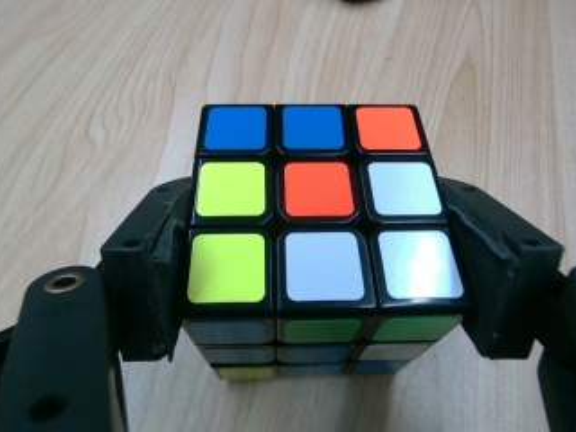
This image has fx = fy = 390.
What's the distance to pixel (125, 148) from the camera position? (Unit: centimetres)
17.3 centimetres
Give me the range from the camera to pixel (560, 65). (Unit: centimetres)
18.9 centimetres
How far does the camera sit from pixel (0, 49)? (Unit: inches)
8.5 inches
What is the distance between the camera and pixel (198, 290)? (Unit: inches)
3.1 inches
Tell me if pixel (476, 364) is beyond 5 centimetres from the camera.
Yes
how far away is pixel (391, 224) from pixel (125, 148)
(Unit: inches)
5.2 inches
